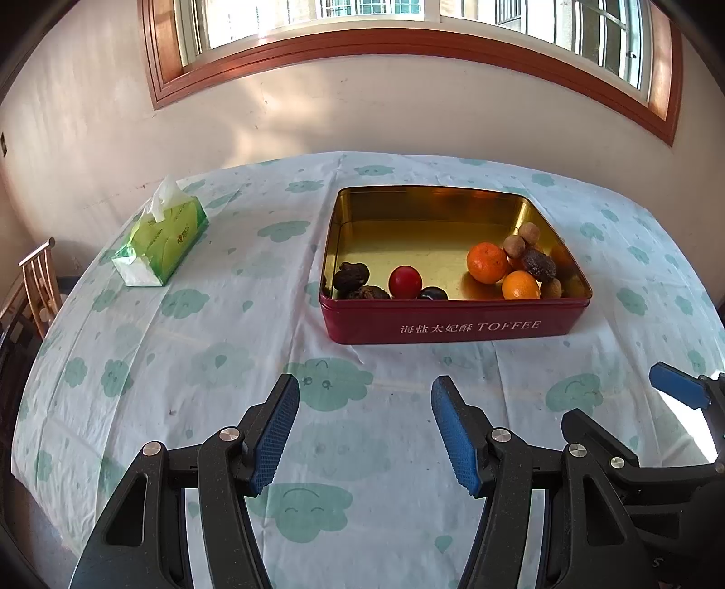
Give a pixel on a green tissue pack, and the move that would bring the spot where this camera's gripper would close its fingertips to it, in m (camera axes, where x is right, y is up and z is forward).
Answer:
(163, 242), offset (-0.249, 0.114, 0.144)

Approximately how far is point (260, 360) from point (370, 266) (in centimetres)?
14.2

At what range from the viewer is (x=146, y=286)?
288 millimetres

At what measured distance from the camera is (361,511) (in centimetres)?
14.3

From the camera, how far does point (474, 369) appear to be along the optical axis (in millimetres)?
204

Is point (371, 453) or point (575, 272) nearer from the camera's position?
point (371, 453)

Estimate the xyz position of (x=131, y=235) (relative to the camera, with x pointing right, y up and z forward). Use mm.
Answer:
(-301, 91, 258)

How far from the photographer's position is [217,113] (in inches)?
20.80

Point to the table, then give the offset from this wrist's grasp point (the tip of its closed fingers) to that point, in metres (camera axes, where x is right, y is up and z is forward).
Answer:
(190, 344), offset (-0.167, -0.002, 0.099)

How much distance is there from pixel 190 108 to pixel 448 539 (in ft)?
3.108

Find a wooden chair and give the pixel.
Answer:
(38,276)

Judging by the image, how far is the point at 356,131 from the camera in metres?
0.568

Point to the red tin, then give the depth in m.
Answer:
[453, 324], 0.202 m

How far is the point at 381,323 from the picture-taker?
0.668 feet

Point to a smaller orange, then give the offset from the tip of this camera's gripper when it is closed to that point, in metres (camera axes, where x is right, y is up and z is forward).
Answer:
[521, 285], offset (0.140, 0.053, 0.090)

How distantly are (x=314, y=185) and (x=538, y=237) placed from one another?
334 millimetres

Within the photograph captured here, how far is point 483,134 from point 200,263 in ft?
2.093

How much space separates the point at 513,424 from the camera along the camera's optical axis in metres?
0.172

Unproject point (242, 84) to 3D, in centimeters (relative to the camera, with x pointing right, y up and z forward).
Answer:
(-29.9, 54.5, 47.1)

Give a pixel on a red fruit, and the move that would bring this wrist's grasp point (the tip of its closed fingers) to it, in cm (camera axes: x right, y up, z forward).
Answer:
(405, 282), offset (3.5, 5.6, 10.3)

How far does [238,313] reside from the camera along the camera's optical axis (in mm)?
251

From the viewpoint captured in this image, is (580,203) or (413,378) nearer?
(413,378)

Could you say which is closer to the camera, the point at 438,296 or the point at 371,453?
the point at 371,453
